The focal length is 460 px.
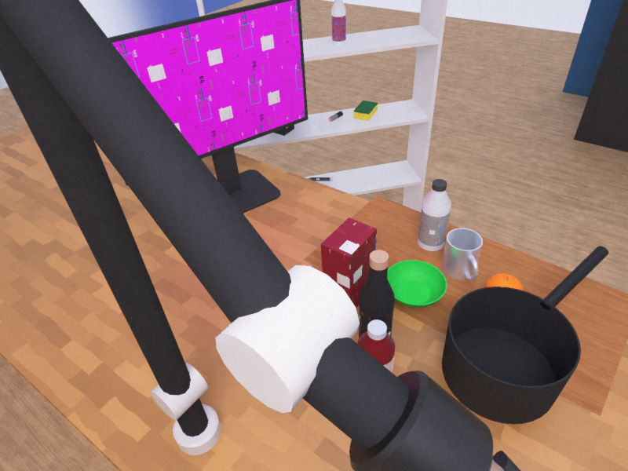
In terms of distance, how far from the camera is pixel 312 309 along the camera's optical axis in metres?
0.240

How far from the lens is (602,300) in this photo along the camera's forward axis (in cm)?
92.3

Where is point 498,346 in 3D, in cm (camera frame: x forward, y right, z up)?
(84.9, 34.4, -20.7)

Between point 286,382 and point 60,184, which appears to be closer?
point 286,382

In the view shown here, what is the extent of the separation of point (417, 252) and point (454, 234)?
0.103 m

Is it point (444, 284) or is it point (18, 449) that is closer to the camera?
point (444, 284)

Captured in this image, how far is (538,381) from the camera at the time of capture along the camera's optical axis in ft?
2.593

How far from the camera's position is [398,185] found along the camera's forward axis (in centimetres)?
207.2

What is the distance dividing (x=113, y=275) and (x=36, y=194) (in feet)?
3.457

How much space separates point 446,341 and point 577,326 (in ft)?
0.972

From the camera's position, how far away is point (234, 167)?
1.222 meters

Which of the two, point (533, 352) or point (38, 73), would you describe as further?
point (533, 352)

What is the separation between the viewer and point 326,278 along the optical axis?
253 millimetres

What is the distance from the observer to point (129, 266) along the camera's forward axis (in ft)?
1.575

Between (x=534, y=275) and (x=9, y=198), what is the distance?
1414 millimetres

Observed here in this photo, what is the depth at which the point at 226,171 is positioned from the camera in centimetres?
121.4

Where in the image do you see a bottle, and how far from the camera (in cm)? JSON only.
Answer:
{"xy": [377, 293], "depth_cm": 75.1}

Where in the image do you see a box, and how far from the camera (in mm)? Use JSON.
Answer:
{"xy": [349, 256], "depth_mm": 820}

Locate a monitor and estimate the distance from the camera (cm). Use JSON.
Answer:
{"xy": [226, 83], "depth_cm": 107.3}

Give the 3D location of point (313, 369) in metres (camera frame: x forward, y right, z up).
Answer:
(0.235, 0.000, -0.069)
